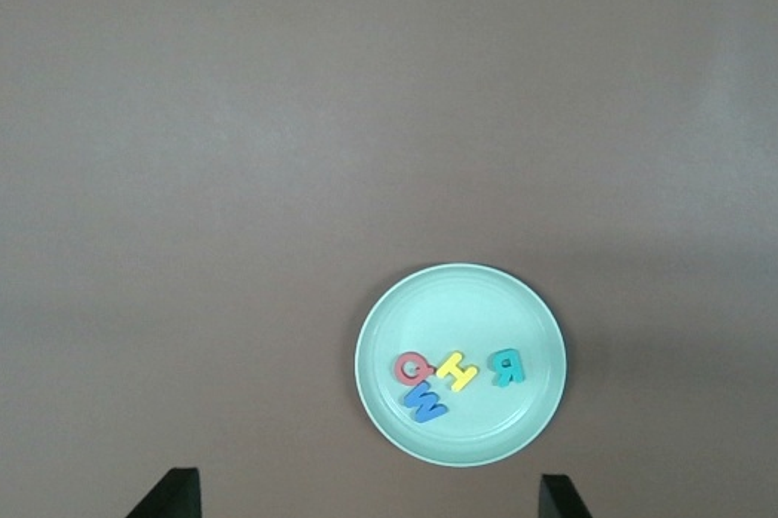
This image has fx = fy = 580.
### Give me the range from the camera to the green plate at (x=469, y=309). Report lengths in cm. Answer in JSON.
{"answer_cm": 55.8}

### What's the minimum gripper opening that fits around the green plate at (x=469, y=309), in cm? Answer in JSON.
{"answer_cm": 20.1}

